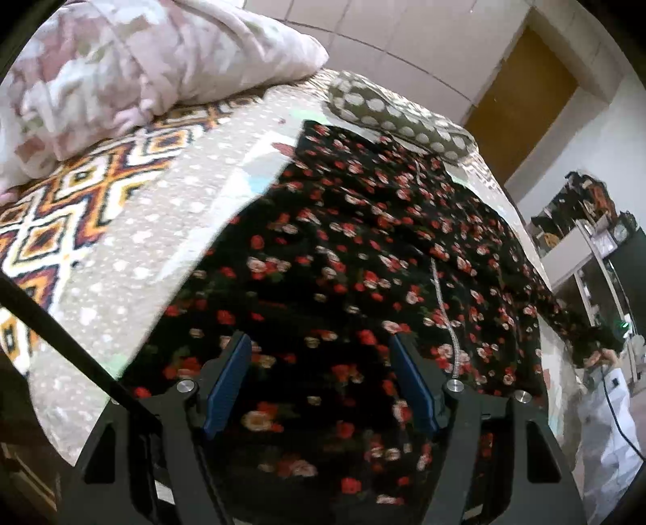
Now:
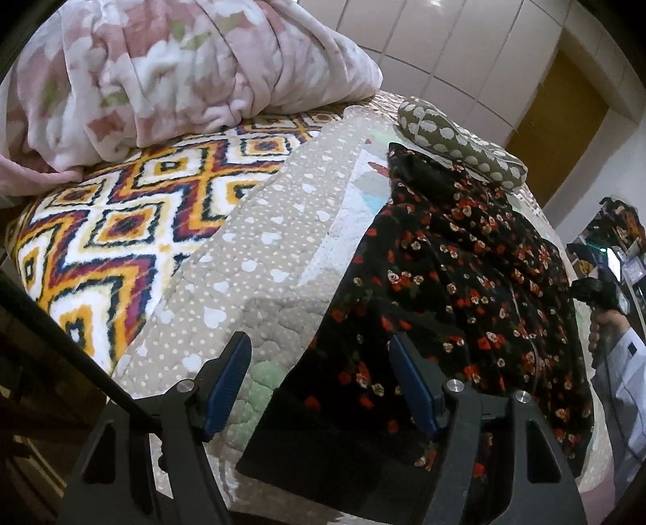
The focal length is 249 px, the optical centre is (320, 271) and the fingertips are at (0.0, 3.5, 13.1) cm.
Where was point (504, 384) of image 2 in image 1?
[390, 386]
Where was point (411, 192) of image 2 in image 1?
[302, 167]
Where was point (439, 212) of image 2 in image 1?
[335, 184]
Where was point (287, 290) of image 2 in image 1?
[146, 286]
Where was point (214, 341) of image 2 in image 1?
[85, 337]
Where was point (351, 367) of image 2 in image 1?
[176, 362]
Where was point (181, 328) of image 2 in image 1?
[66, 326]
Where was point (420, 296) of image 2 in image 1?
[284, 285]
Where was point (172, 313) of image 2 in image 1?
[62, 314]
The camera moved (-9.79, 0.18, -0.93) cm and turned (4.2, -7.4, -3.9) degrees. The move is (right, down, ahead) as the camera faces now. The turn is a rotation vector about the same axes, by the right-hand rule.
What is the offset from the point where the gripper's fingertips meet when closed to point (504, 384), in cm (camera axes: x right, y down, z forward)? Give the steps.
Same point in image 1: (390, 386)
Lens distortion: too large to triangulate
Depth ≈ 17.6 cm
Right of the camera ≈ 18.1 cm
Down from the camera ≈ 11.1 cm
From the fingertips = (right, down, depth) - fingertips = (18.1, 11.1, 17.6) - (0.0, 3.5, 13.1) = (18.1, 7.6, 4.5) cm
Between the fingers? no
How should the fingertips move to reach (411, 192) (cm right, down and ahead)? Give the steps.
Same point in image 1: (302, 167)
Lens distortion: too large to triangulate
Depth ≈ 30.3 cm
Right of the camera ≈ 12.0 cm
Down from the camera ≈ -10.4 cm
From the fingertips = (right, down, depth) - fingertips = (12.0, -10.4, 30.3) - (0.0, 3.5, 13.1) = (12.0, -13.9, 17.2) cm
Between the fingers? no
